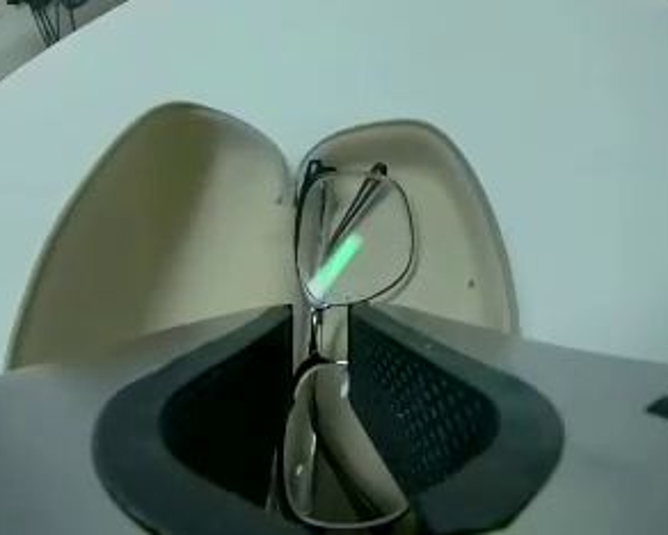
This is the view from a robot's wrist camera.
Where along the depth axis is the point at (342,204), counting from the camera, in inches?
6.2
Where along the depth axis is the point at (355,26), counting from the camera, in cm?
21.4
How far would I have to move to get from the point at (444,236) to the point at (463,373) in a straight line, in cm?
8.9
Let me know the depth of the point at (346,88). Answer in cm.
19.3
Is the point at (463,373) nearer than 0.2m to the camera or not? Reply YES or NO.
YES
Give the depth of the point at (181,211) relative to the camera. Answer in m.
0.145
